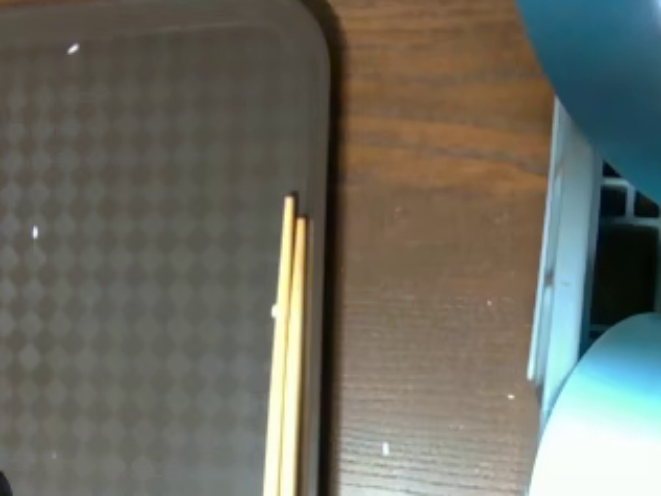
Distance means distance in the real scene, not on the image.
(1) Q: distance between the spot at (442, 86) and the spot at (26, 160)? Reply in plain English.
Solution: The spot at (26, 160) lies at a distance from the spot at (442, 86) of about 22.9 centimetres.
(2) What is the depth value of the spot at (26, 160)? Reply in plain English.
Solution: The distance from the camera to the spot at (26, 160) is 38.2 centimetres.
(3) How far from the camera would you say the spot at (229, 375) is? Reply in plain English.
Solution: The distance from the camera to the spot at (229, 375) is 33.3 centimetres.
